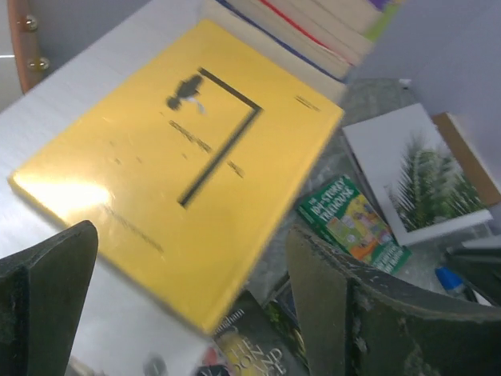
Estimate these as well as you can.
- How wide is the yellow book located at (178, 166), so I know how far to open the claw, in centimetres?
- 14.7 centimetres
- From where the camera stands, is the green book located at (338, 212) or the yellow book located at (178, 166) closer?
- The yellow book
